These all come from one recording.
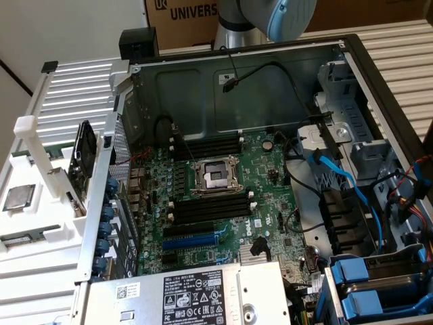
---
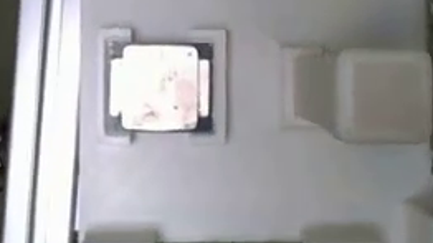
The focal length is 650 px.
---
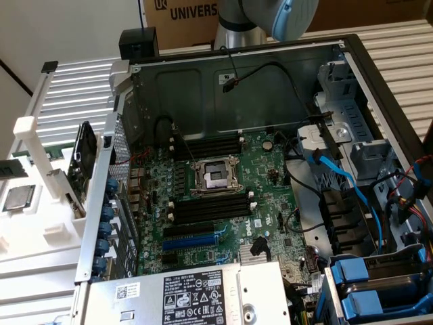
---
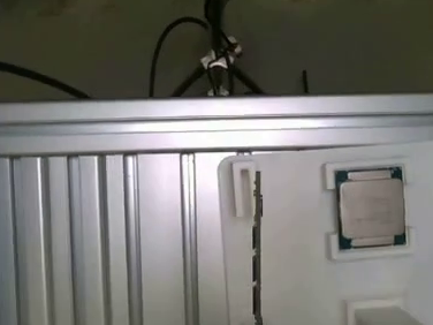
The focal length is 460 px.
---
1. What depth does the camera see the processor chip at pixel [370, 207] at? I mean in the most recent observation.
approx. 11.7 inches
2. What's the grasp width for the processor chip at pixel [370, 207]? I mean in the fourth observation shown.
approx. 1.8 inches
